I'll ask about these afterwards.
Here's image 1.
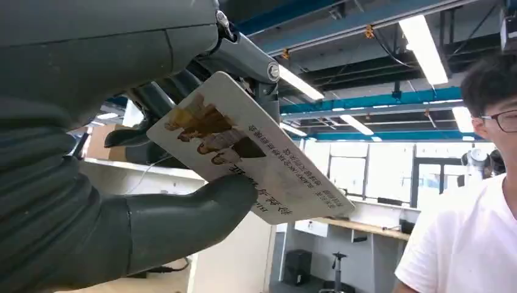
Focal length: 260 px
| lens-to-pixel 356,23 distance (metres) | 2.1 |
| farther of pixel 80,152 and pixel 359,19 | pixel 359,19 |
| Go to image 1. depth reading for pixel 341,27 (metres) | 2.1 |
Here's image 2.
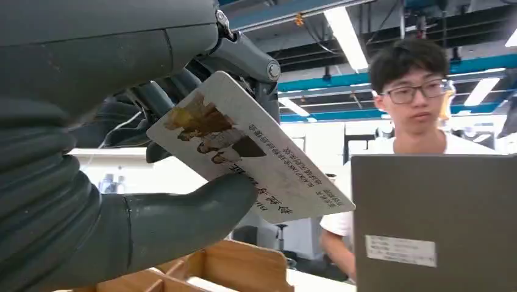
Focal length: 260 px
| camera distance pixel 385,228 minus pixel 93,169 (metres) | -0.6 |
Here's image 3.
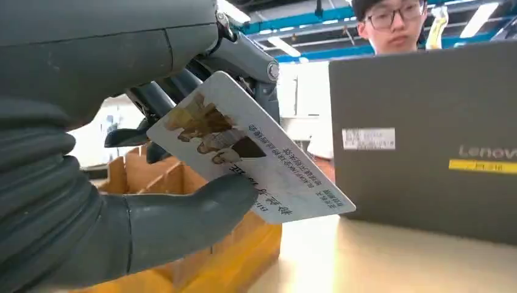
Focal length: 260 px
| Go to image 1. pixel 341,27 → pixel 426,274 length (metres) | 2.0 |
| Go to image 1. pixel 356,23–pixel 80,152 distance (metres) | 2.1 |
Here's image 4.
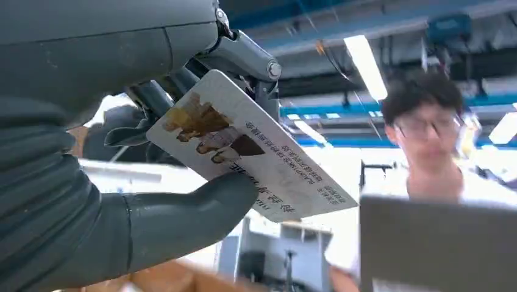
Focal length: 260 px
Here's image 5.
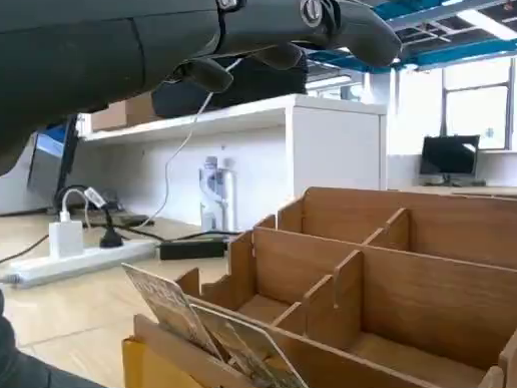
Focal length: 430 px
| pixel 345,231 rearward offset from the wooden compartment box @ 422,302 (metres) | 0.1 |
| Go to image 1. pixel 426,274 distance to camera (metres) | 0.6 |
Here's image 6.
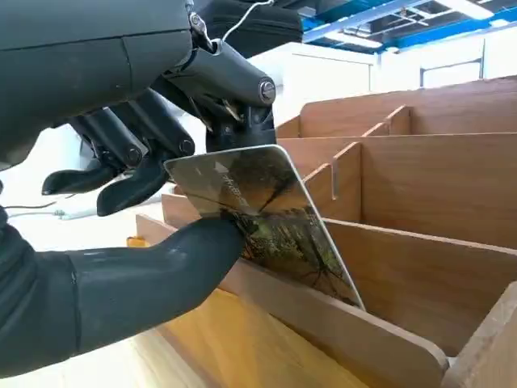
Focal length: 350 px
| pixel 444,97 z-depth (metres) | 0.2 |
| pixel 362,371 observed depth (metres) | 0.1 |
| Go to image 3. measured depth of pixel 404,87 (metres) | 0.3 |
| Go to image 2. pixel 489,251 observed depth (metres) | 0.2 |
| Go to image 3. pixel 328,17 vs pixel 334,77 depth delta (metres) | 3.1 |
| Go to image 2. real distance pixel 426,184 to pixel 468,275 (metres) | 0.1 |
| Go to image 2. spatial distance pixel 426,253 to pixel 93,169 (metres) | 1.0 |
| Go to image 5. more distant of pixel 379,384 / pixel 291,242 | pixel 291,242 |
